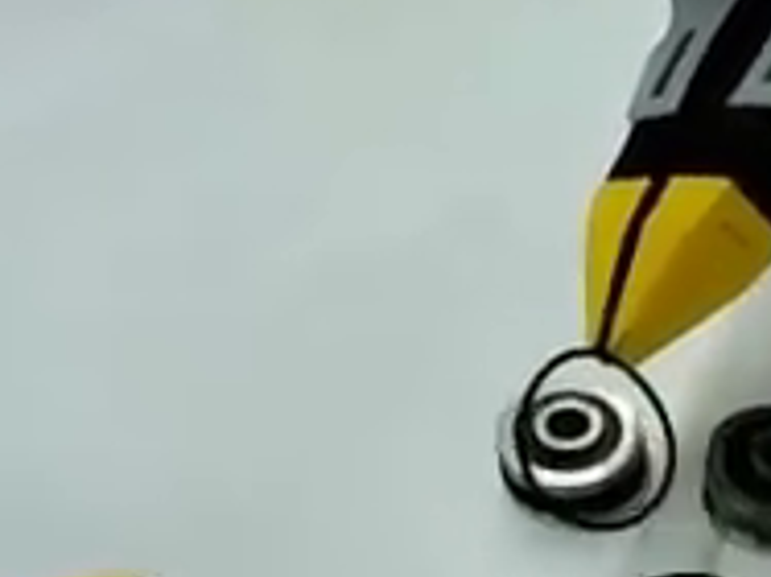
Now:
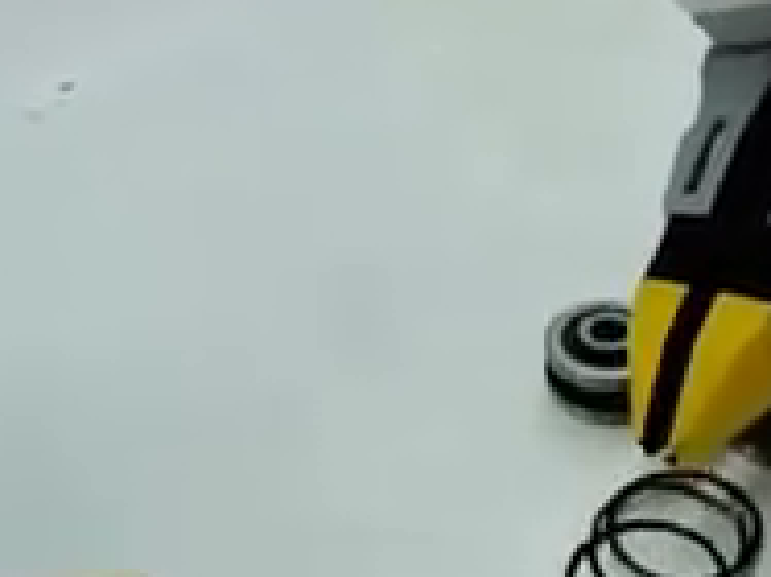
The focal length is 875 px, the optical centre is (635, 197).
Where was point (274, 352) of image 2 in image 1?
[194, 478]
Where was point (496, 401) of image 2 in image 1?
[452, 512]
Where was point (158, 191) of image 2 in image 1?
[39, 284]
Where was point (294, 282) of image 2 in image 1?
[202, 385]
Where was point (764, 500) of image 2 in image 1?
out of view
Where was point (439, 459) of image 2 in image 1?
out of view
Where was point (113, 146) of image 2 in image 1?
out of view
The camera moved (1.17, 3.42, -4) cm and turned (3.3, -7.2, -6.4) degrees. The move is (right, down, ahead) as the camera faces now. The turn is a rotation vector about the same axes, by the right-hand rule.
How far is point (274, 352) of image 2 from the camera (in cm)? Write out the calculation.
Match in image 1: (194, 478)
Lens distortion: too large to triangulate
Estimated depth ≈ 30.1 cm
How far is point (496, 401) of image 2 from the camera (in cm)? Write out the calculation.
Match in image 1: (452, 512)
Lens distortion: too large to triangulate
Estimated depth ≈ 28.3 cm
